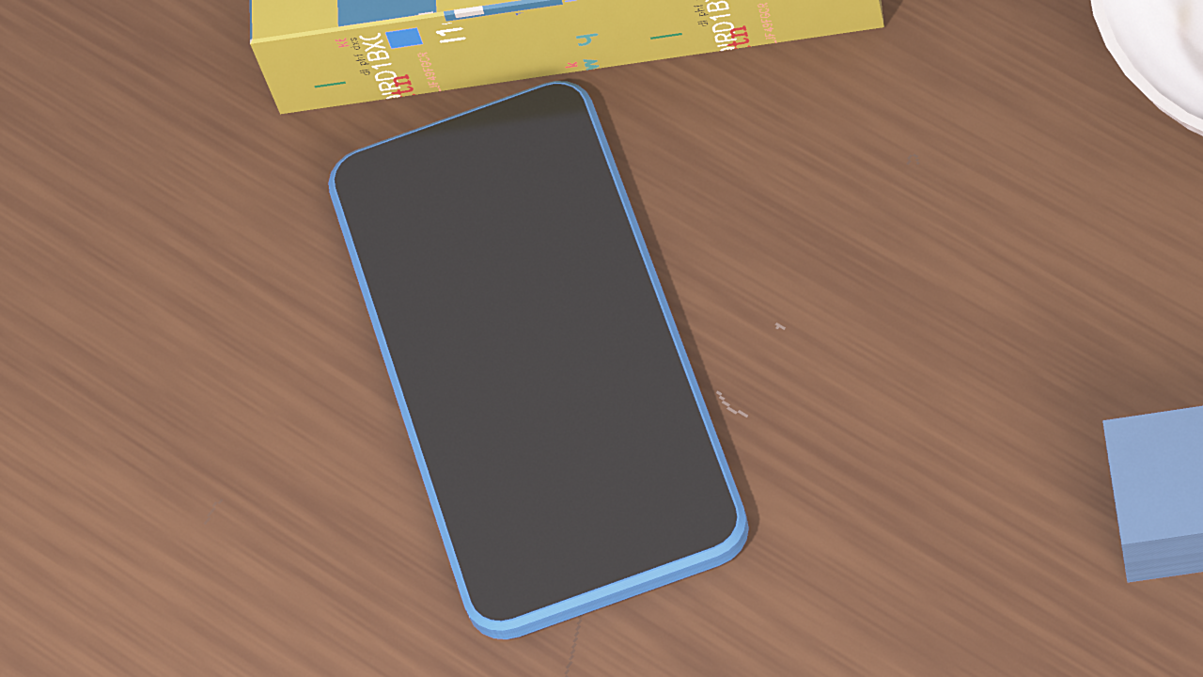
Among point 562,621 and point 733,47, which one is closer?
point 562,621

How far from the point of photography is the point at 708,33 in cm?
114.4

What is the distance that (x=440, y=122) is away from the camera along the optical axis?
1.147 m

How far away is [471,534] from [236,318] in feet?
0.334

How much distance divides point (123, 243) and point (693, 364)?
0.166 metres

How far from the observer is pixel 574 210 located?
44.29 inches

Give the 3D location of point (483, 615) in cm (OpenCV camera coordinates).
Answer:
(-3.0, 7.0, 106.8)

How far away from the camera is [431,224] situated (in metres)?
1.130

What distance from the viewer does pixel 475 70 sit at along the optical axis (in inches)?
45.42

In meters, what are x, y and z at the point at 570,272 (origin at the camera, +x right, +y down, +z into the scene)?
(-0.008, -0.017, 1.115)

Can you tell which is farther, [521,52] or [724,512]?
[521,52]

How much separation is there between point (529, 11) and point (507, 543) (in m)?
0.150

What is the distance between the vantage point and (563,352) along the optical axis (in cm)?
110.3

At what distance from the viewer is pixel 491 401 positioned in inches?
43.28

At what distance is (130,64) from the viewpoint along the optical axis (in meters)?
1.185

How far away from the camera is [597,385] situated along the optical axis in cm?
109.6

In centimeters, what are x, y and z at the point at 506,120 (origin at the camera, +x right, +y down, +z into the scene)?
(-2.6, -5.9, 114.3)

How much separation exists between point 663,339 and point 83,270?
16.7 centimetres

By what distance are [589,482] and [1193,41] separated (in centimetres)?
20.1
